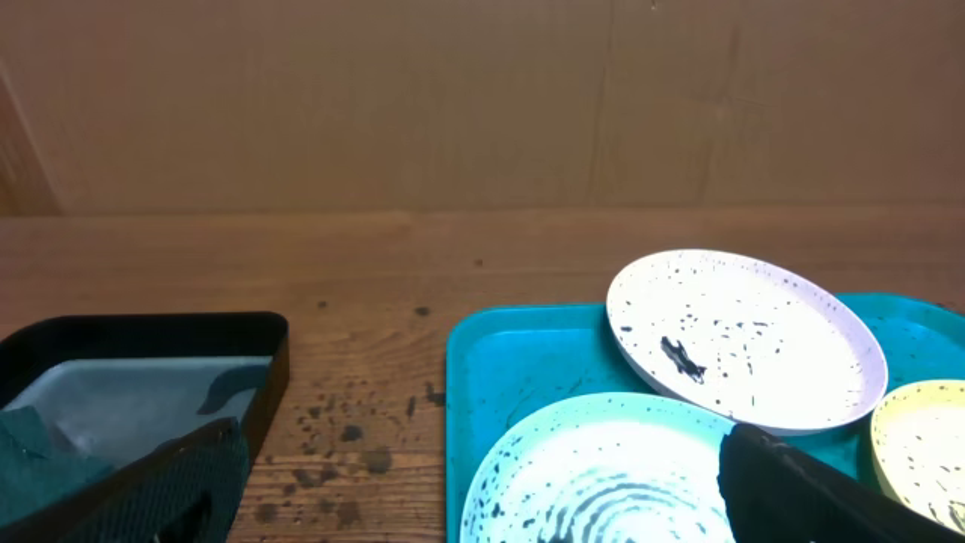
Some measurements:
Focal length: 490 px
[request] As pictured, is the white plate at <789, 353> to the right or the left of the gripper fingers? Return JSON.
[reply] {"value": "right"}
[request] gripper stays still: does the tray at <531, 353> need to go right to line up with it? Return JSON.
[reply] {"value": false}
